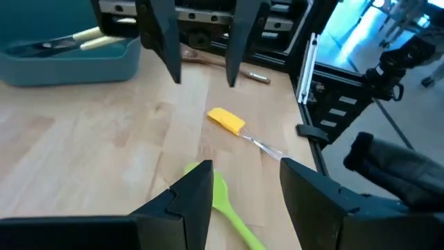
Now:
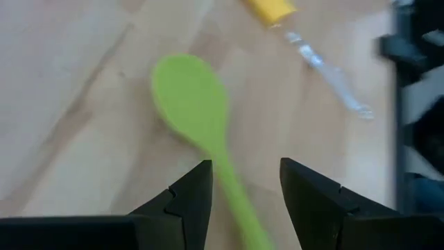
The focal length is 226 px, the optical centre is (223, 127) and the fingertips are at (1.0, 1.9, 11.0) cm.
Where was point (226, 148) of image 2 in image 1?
[231, 208]
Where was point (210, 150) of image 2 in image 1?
[224, 211]
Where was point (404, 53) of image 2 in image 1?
[312, 132]
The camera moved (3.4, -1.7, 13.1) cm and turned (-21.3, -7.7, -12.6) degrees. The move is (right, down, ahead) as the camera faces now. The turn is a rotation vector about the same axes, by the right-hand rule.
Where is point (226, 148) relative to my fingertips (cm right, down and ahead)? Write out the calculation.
Match in image 1: (231, 208)
Lens distortion: small
Corrected for the turn = (231, 208) rotated by (21.3, 7.7, 12.6) degrees = (252, 125)
Disparity in x = 252 - 226 = 26 px
Pixels from centre = 252 - 223 = 29 px
Depth = (focal length × move right - pixels from centre × move ahead) / disparity = (226 × 3.4 - 29 × 13.1) / 26 = (768.4 - 379.9) / 26 = 388.5 / 26 = 14.9 cm
Right of the camera = (x - centre x) × depth / focal length = (226 - 223) × 14.9 / 226 = 0.2 cm
Down from the camera = (y - centre y) × depth / focal length = (148 - 127) × 14.9 / 226 = 1.4 cm
From the fingertips = (right, down, depth) - fingertips = (0.2, 1.4, 14.9) - (1.0, 1.9, 11.0) = (-0.8, -0.5, 3.9) cm
Between the fingers? no
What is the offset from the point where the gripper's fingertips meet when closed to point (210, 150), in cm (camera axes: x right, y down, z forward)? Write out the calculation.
Match in image 1: (224, 211)
Lens distortion: small
Corrected for the turn = (224, 211) rotated by (21.3, 7.7, 12.6) degrees = (245, 126)
Disparity in x = 245 - 210 = 35 px
Pixels from centre = 245 - 223 = 22 px
Depth = (focal length × move right - pixels from centre × move ahead) / disparity = (226 × 3.4 - 22 × 13.1) / 35 = (768.4 - 288.2) / 35 = 480.2 / 35 = 13.7 cm
Right of the camera = (x - centre x) × depth / focal length = (210 - 223) × 13.7 / 226 = -0.8 cm
Down from the camera = (y - centre y) × depth / focal length = (150 - 127) × 13.7 / 226 = 1.4 cm
From the fingertips = (right, down, depth) - fingertips = (-0.8, 1.4, 13.7) - (1.0, 1.9, 11.0) = (-1.8, -0.5, 2.7) cm
Between the fingers? no
